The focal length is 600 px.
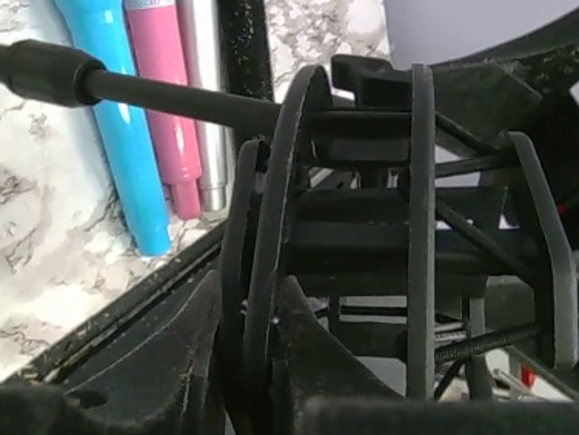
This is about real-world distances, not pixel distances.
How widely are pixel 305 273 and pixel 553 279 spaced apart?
53mm

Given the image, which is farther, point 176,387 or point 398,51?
point 398,51

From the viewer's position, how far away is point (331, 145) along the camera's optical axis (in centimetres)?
14.9

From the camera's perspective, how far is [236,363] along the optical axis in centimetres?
10.7

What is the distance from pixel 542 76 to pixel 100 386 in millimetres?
221

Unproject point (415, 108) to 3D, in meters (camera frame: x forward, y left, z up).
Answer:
(0.129, -0.027, 0.023)

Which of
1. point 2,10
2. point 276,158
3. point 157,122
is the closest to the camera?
point 276,158

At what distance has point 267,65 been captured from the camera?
52.6cm

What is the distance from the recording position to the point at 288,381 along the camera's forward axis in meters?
0.082

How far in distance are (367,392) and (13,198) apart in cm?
35.4

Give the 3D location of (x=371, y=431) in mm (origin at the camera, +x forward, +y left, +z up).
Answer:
(33, -4, -12)

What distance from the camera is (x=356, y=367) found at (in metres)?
0.087

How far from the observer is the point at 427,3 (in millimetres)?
801

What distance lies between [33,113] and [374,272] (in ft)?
1.047

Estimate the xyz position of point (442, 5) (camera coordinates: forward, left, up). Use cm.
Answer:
(79.1, -20.2, 27.9)

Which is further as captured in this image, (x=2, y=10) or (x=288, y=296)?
(x=2, y=10)

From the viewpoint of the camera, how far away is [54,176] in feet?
1.319

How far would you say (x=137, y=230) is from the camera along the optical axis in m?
0.446

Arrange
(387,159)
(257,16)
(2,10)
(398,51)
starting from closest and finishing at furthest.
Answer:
(387,159), (2,10), (257,16), (398,51)

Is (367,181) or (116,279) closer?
(367,181)

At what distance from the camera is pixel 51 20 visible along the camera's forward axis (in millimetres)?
390

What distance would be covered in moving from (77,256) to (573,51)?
0.334 meters
